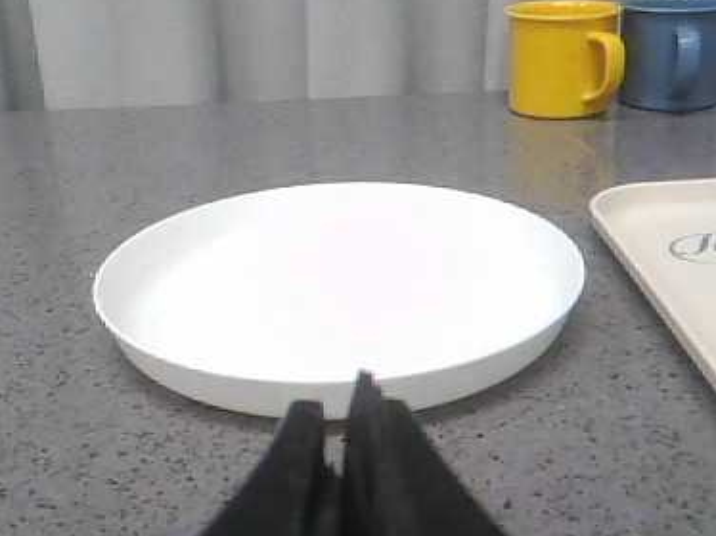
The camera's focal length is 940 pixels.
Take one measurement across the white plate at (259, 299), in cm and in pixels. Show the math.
Physical size ≈ 17.2 cm
Edges: (99, 313), (580, 288)
Size in the image = √((580 − 99)² + (313 − 288)²) = 482 px
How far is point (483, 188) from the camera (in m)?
0.50
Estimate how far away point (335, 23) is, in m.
0.69
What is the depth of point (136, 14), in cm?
68.2
